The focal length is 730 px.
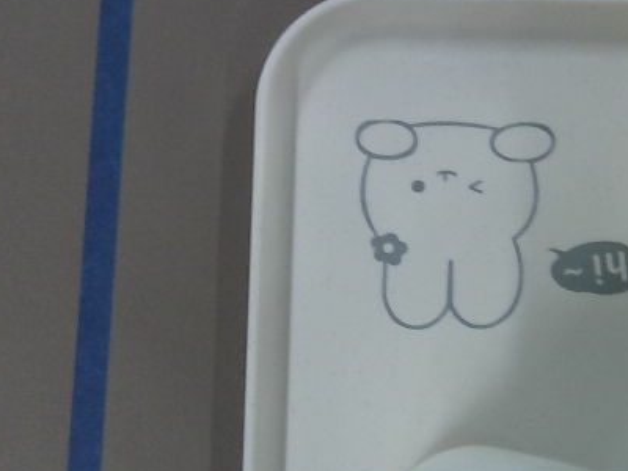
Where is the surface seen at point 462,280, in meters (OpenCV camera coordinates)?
(0.044, 0.013, 0.216)

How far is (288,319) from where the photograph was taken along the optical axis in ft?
0.708

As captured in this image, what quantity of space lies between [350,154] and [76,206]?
84 mm

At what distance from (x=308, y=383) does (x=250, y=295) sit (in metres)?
0.032

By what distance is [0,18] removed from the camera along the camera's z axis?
0.736 ft

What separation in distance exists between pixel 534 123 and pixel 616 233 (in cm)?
4.1

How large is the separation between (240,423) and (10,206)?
0.095 m

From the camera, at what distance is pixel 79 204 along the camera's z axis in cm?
22.1

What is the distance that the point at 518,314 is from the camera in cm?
21.6

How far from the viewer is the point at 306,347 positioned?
21.6 centimetres

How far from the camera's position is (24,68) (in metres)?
0.223

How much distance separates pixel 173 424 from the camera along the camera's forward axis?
8.55 inches

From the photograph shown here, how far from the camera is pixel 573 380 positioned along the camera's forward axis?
214 mm

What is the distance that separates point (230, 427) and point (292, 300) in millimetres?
42

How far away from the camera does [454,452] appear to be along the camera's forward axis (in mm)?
211

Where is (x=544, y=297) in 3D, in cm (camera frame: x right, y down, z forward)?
(6.9, 1.9, 21.6)

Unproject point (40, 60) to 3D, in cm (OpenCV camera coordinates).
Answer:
(-8.3, -5.3, 22.4)

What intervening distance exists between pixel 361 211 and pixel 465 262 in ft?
0.114
